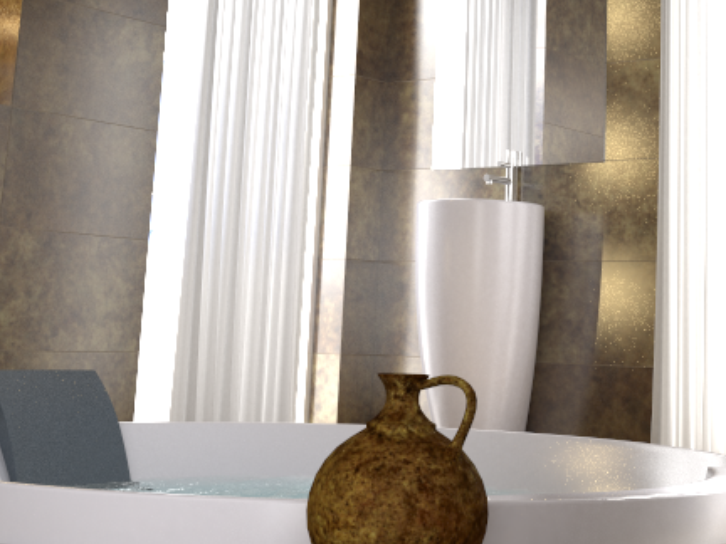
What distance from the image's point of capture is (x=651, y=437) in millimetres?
4980

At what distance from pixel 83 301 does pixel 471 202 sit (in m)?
1.32

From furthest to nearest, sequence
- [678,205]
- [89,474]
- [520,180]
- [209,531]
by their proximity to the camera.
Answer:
[520,180]
[678,205]
[89,474]
[209,531]

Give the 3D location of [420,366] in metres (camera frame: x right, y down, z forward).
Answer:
(0.22, 0.35, 5.66)

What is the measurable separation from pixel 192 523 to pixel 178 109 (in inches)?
161

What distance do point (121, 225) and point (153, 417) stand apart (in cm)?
144

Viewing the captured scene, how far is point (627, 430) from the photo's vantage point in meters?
5.09

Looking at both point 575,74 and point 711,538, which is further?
point 575,74

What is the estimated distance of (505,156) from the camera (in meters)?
5.46

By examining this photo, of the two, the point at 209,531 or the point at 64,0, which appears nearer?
the point at 209,531

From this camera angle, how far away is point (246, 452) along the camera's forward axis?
3.82 metres

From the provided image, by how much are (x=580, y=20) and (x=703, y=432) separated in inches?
60.1

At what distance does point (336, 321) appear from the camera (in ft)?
18.6

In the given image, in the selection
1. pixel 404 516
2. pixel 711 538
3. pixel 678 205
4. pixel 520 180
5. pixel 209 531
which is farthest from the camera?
pixel 520 180

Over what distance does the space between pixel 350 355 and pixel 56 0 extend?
186 cm

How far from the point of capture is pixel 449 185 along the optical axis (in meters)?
5.63

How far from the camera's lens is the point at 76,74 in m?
4.64

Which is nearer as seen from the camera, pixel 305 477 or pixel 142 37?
pixel 305 477

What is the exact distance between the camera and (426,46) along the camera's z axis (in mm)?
5738

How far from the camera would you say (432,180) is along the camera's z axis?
5.68 m

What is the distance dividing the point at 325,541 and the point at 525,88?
3.74 meters

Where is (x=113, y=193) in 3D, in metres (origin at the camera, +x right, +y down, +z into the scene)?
(-0.80, -0.26, 4.78)

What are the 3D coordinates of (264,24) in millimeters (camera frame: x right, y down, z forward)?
(-362, -898, 5271)
